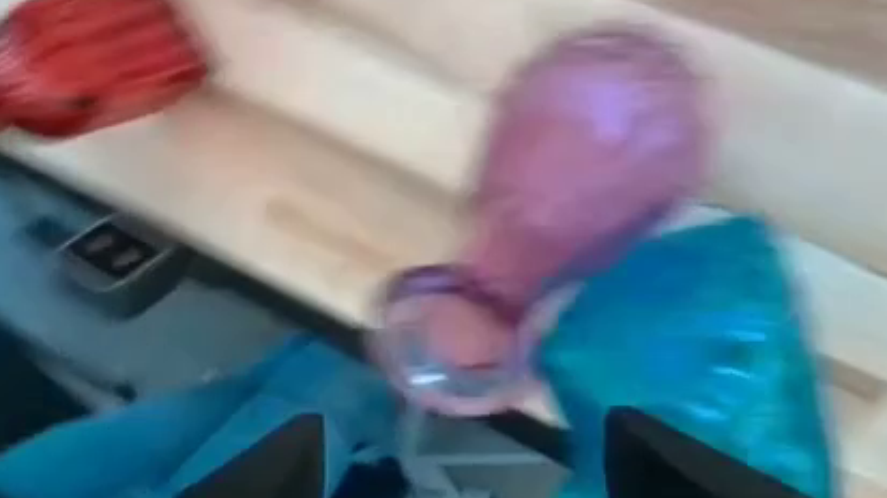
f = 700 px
1. If this image were shown on a transparent display and viewed from its front, is the blue vase at (675, 342) to the left or right of the faceted red vase at (89, 59)?
right
2. If the faceted red vase at (89, 59) is the target, is a rightward correction in the camera view the wrong move?
yes
